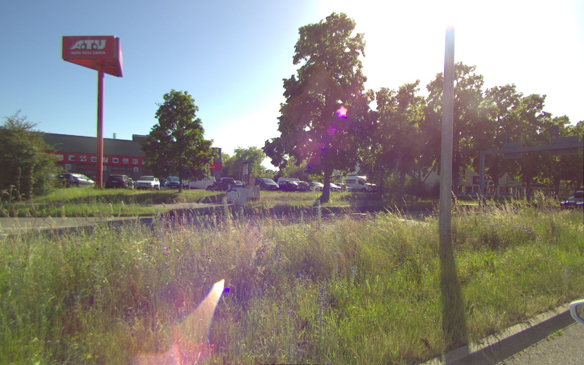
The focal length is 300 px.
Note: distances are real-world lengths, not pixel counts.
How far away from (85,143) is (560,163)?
7806cm

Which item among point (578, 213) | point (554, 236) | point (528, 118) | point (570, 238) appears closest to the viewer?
point (570, 238)

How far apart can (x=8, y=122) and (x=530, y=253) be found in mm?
30367

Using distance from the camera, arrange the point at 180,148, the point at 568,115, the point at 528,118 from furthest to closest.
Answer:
the point at 568,115, the point at 528,118, the point at 180,148

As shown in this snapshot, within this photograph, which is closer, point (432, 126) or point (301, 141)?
point (301, 141)

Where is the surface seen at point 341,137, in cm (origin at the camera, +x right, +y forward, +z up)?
(405, 2588, 388)

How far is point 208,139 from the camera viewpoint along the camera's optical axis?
85.6 feet

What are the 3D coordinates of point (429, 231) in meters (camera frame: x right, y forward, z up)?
(2.59, 5.71, -0.86)

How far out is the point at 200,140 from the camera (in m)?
26.7

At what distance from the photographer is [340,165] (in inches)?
1089

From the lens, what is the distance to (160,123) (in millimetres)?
25964

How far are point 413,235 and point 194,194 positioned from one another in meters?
23.7

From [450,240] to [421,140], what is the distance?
994 inches

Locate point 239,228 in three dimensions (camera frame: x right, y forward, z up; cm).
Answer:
(-85, 462, -65)

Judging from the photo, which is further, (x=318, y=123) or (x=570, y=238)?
(x=318, y=123)

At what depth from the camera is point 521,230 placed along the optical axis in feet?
22.9

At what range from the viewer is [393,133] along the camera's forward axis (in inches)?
1125

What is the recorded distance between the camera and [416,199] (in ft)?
110

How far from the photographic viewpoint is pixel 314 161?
88.1 ft

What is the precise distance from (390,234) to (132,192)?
81.7 feet

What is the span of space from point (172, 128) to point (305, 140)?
12842 mm

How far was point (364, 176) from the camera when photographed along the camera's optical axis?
41427 mm
